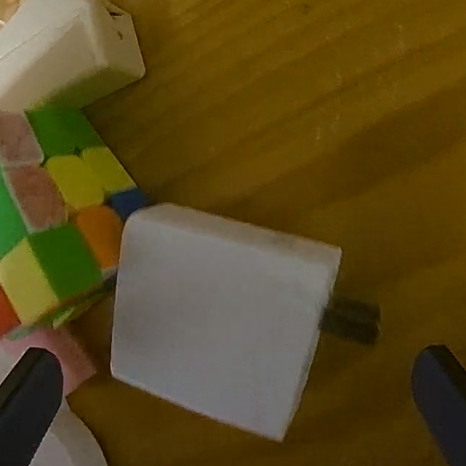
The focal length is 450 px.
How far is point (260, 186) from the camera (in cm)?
14.6
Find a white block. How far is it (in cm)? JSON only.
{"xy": [220, 303], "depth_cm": 12.0}
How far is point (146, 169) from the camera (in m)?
0.158
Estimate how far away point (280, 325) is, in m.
0.116
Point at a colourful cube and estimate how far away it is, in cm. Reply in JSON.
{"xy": [18, 218], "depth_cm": 11.1}
